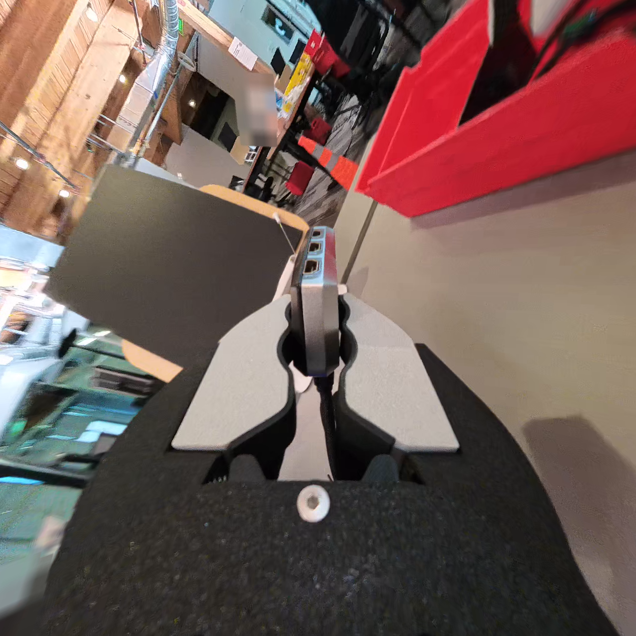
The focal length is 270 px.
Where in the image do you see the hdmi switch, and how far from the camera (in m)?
(315, 309), 0.094 m

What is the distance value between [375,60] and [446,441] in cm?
308.1

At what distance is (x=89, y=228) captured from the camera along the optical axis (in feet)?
1.666

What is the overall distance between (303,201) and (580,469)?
14.318 ft

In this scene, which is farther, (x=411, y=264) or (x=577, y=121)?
(x=411, y=264)

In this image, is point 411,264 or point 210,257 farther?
point 210,257

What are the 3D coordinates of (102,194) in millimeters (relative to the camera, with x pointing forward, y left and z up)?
(515, 415, 239)

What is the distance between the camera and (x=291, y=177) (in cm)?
417.1

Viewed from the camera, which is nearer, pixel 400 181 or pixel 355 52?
pixel 400 181

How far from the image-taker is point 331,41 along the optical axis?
6.661ft

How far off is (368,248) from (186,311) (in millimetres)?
344

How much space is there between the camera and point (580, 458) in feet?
0.571

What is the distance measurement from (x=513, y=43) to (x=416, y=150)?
14.6 centimetres

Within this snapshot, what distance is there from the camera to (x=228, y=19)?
4.871 meters

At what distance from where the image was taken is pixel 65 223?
433.2cm

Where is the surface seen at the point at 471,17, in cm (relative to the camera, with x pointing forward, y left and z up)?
(32.4, -18.7, 36.4)

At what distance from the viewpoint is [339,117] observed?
417.6 centimetres

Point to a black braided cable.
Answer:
(327, 413)

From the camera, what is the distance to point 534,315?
8.98 inches
